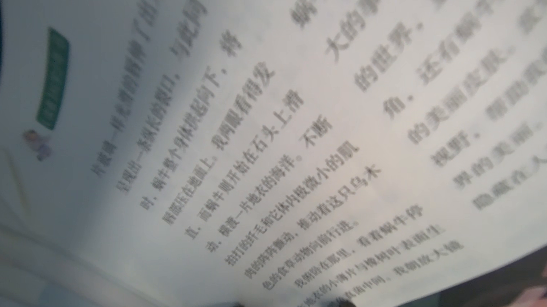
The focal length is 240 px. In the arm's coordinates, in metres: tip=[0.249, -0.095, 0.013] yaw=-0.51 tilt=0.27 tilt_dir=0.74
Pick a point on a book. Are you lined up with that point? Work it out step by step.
Book: pixel (283, 126)
Going straight down, the gripper lands at: (294, 296)
Offset right in the picture: about -0.005 m
Offset up in the picture: about 0.064 m
Picture right, in the arm's axes = (cos(yaw), sin(yaw)) = (cos(-0.51), sin(-0.51)) = (0.873, -0.488)
Picture up, in the arm's axes = (-sin(yaw), cos(yaw)) = (0.488, 0.873)
Move = offset right * picture right + offset up * picture up = -0.005 * (0.873, -0.488) + 0.064 * (0.488, 0.873) = (0.027, 0.058) m
Goal = tip + move = (0.249, -0.095) + (0.027, 0.058) = (0.276, -0.037) m
Length of the move = sqrt(0.027^2 + 0.058^2) = 0.064 m
Lined up (within 0.02 m)? 0.064 >= 0.02, so no
